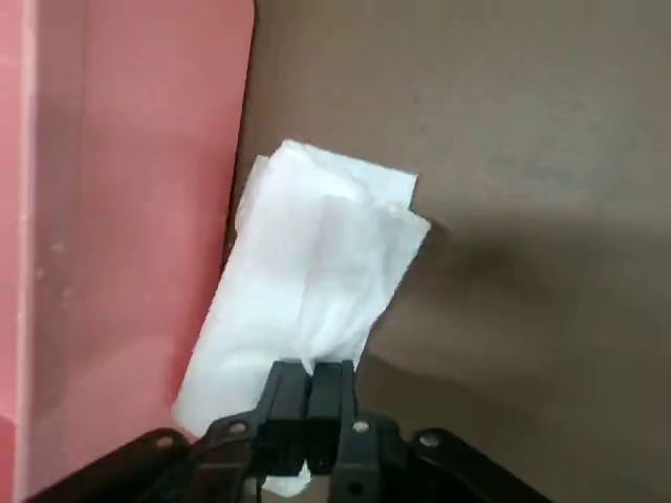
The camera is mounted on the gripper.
Looking through the camera, the thin white crumpled paper tissue near (316, 304) is about 159 mm away.
The photo places the spot at (460, 214) at a depth of 164 mm.
From the look of it, the spot at (185, 113) is 157 mm from the camera.
The distance between the lens and the spot at (106, 95) is 122 mm.
The camera is separated from the spot at (344, 70) by 175 mm.
The camera sees the spot at (612, 81) at a depth of 140 mm.
Measured from the camera, the spot at (242, 31) is 180 mm away.
The range from the camera to the spot at (608, 106) is 141 mm.
